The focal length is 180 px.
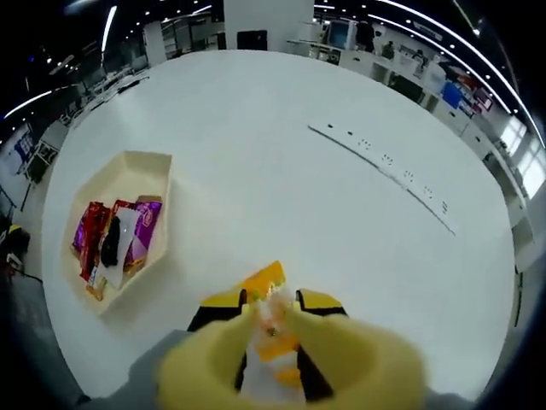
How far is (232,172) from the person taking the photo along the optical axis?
0.666ft

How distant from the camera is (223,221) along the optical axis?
168 millimetres

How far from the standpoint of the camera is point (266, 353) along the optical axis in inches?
4.06

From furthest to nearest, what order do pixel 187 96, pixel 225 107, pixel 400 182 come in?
pixel 187 96
pixel 225 107
pixel 400 182

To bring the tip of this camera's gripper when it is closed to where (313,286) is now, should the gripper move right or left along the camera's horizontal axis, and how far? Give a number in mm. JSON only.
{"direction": "right", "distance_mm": 24}

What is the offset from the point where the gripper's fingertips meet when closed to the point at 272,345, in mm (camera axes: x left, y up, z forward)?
(10, -47, -23)

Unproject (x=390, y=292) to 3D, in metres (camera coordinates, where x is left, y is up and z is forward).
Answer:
(-0.113, -0.081, 0.129)

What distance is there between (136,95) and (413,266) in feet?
2.904

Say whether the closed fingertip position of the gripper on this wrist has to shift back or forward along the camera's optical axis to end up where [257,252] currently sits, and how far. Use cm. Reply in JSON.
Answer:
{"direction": "forward", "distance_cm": 2.5}

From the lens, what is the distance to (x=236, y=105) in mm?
298

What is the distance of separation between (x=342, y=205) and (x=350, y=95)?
0.357 m

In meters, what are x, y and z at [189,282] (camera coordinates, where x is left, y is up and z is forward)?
(0.071, -0.065, 0.135)

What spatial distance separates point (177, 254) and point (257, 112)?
0.256m

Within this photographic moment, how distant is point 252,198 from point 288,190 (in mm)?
39

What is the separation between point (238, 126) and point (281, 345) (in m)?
0.278

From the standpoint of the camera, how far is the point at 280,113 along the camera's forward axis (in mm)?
280

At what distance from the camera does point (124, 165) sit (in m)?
0.193

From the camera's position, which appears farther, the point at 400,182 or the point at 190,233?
the point at 400,182

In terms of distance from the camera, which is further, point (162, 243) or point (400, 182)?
point (400, 182)

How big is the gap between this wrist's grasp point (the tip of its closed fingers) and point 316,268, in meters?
0.033

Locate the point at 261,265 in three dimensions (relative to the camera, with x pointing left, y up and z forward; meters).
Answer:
(0.008, -0.049, 0.147)

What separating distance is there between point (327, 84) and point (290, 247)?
0.465 meters

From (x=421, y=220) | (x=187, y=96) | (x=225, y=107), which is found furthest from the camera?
(x=187, y=96)

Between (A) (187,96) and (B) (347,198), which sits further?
(A) (187,96)

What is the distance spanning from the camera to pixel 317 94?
0.341 metres

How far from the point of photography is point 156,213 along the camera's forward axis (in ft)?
0.516

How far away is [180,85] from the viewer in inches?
16.08
